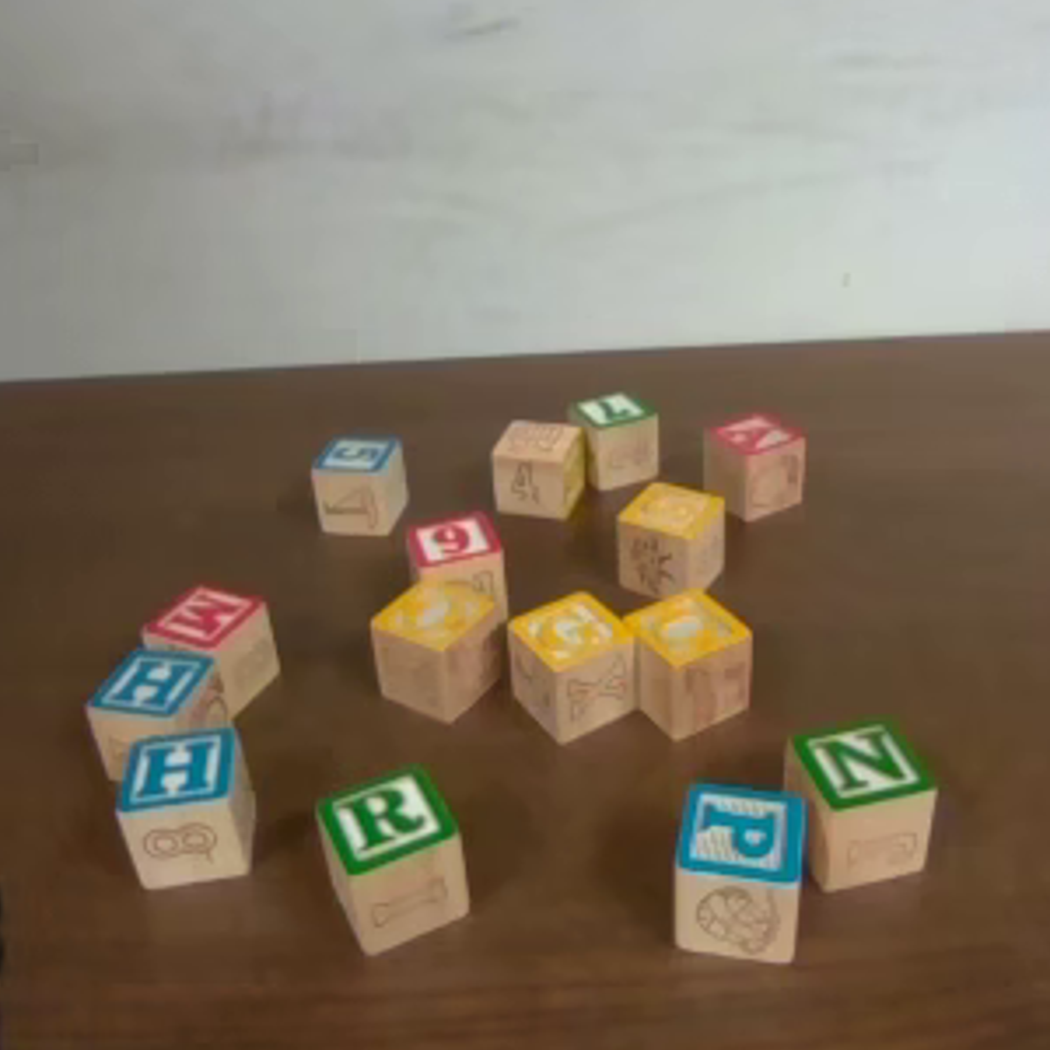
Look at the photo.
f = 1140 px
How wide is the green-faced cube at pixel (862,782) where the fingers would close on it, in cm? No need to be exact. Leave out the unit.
3
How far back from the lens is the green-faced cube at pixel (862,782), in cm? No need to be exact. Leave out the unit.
30
